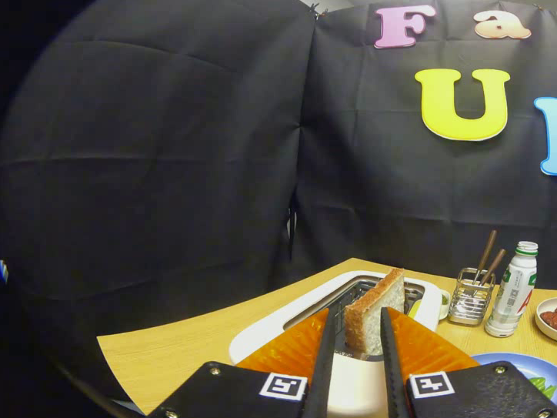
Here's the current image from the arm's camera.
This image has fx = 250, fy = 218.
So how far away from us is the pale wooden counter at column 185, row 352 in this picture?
32 cm
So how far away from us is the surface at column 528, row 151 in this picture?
39 cm
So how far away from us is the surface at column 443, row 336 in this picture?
31 cm
